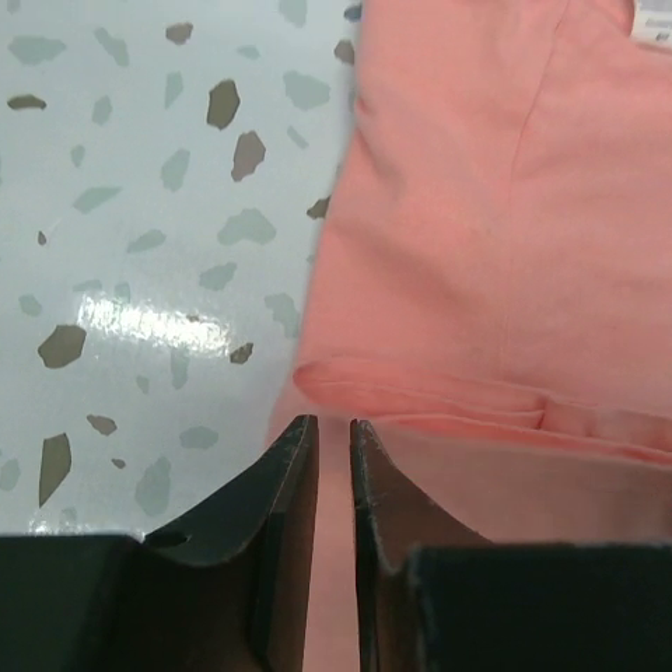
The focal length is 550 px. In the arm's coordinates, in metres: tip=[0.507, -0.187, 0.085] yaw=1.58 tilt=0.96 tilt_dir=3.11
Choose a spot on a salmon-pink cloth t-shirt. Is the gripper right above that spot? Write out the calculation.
Salmon-pink cloth t-shirt: pixel (555, 301)
Where the gripper would land: (329, 424)
Offset right in the image ≈ 0.086 m
Offset up in the image ≈ 0.047 m
Image right, in the arm's axes = (cos(yaw), sin(yaw)) = (cos(1.58), sin(1.58)) = (-0.009, 1.000)
Image up, in the arm's axes = (-sin(yaw), cos(yaw)) = (-1.000, -0.009)
Move = offset right × image right + offset up × image up = 0.086 × (-0.009, 1.000) + 0.047 × (-1.000, -0.009) = (-0.048, 0.086) m
Goal = tip + move = (0.507, -0.187) + (-0.048, 0.086) = (0.459, -0.101) m
Length of the move = √((-0.048)² + 0.086²) = 0.098 m
Lined up (within 0.02 m)? 0.098 ≥ 0.02, so no
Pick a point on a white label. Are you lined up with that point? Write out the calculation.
White label: pixel (660, 27)
Where the gripper would land: (329, 424)
Offset right in the image ≈ 0.140 m
Offset up in the image ≈ 0.169 m
Image right, in the arm's axes = (cos(yaw), sin(yaw)) = (cos(1.58), sin(1.58)) = (-0.009, 1.000)
Image up, in the arm's axes = (-sin(yaw), cos(yaw)) = (-1.000, -0.009)
Move = offset right × image right + offset up × image up = 0.140 × (-0.009, 1.000) + 0.169 × (-1.000, -0.009) = (-0.170, 0.138) m
Goal = tip + move = (0.507, -0.187) + (-0.170, 0.138) = (0.337, -0.049) m
Length of the move = √((-0.170)² + 0.138²) = 0.219 m
Lined up (within 0.02 m)? 0.219 ≥ 0.02, so no
